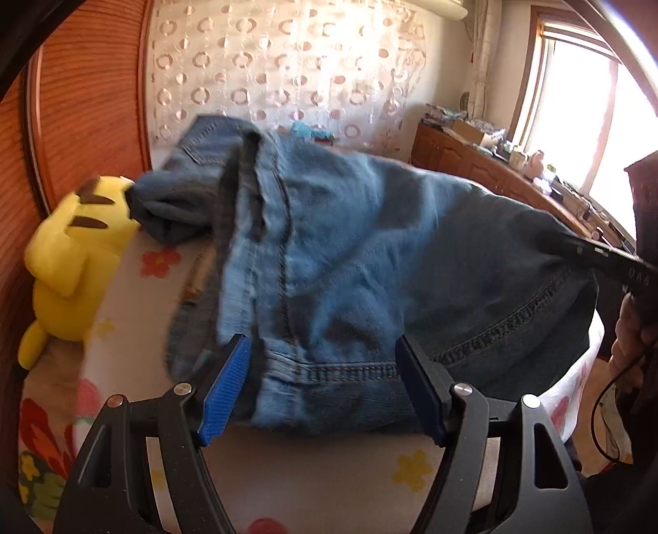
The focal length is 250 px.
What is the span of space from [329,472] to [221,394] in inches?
3.13

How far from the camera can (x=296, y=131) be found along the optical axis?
5.847ft

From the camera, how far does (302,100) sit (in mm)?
1660

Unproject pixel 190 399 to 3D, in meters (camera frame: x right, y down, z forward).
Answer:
(-0.042, 0.039, 0.066)

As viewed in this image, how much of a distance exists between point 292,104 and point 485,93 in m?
1.607

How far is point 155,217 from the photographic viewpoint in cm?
18.6

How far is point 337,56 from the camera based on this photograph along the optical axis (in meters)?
1.409

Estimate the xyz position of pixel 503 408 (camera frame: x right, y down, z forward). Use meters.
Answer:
(0.060, 0.044, 0.061)

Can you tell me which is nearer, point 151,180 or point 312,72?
point 151,180

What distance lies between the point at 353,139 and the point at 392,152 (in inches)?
15.18

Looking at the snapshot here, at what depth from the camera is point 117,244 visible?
0.388m

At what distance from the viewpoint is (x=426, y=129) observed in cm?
180.2

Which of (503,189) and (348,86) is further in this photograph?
(348,86)

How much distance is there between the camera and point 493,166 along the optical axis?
125.2 centimetres

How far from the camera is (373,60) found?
1445 mm

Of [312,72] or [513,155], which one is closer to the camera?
[513,155]

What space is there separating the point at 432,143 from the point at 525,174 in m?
0.837

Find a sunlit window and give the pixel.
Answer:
[576,103]
